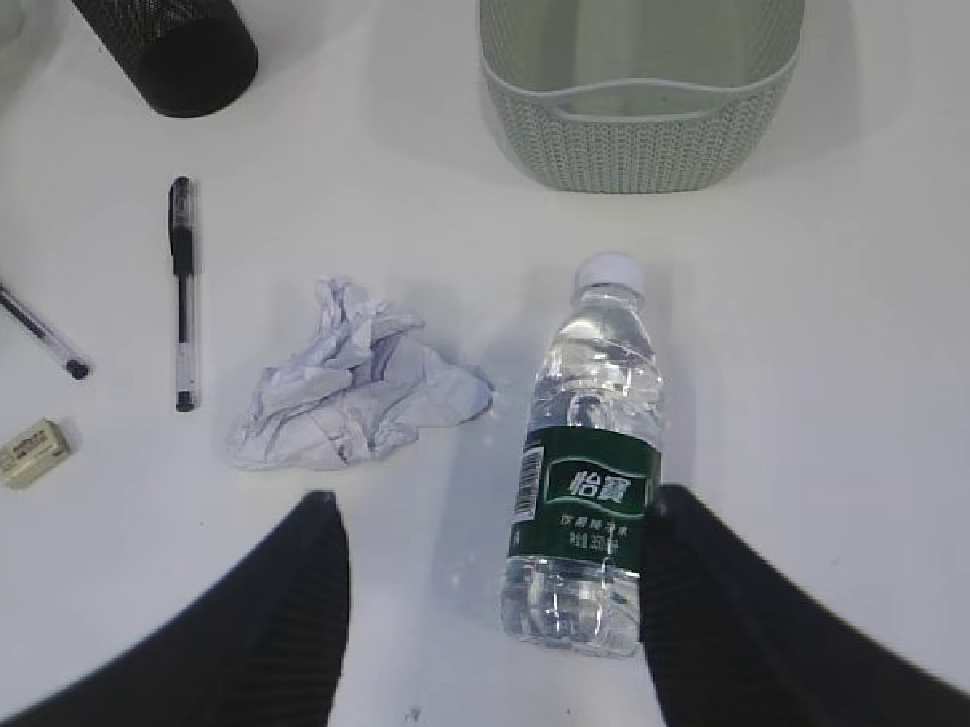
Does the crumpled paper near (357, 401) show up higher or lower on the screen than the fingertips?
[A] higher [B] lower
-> [A]
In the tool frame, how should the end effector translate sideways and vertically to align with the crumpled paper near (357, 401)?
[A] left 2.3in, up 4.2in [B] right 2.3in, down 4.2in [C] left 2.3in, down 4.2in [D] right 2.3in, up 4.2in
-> [C]
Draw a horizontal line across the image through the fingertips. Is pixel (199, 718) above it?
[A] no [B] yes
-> [A]
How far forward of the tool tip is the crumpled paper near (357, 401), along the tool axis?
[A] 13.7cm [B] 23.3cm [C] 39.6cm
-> [B]
